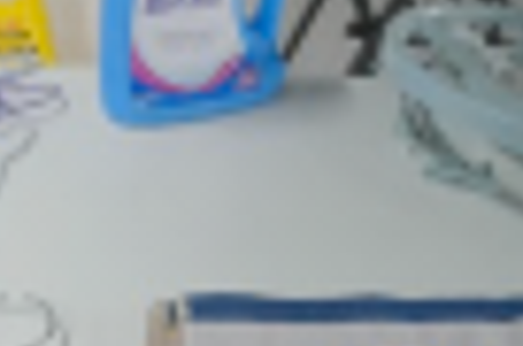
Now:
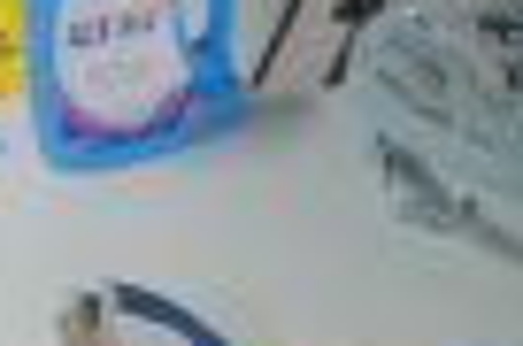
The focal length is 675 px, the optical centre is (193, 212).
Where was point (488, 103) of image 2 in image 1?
[502, 86]
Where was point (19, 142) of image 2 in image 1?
[81, 100]
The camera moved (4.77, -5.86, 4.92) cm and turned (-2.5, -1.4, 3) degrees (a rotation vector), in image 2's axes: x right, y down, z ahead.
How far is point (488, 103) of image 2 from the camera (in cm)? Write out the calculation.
Match in image 1: (502, 86)
Lens distortion: too large to triangulate
Estimated depth ≈ 43.3 cm
